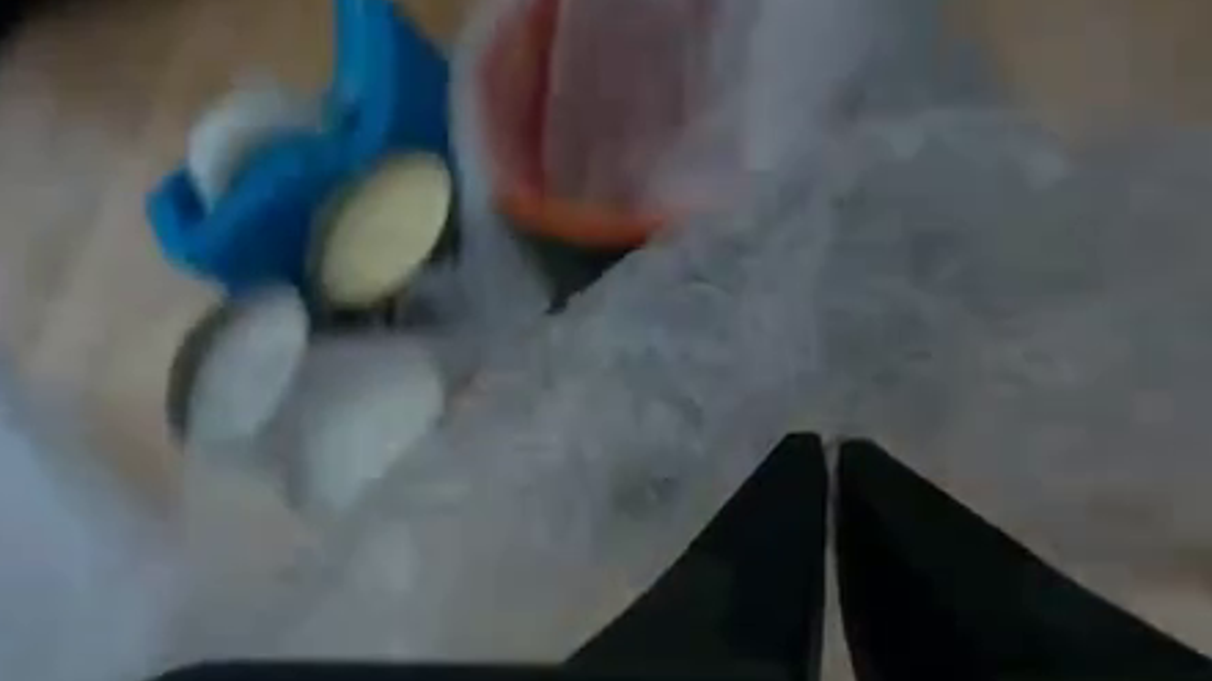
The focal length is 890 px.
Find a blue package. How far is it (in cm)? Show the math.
Location: (243, 240)
Opposite edges: (219, 282), (422, 40)
Size in the image = √((422 − 219)² + (282 − 40)²) = 316 px
True size ≈ 10.8 cm
Depth = focal length × true size / size in the image = 890 × 10.8 / 316 = 30.4 cm
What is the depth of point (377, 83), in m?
0.302
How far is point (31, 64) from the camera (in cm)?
48.6
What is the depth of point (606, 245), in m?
0.167
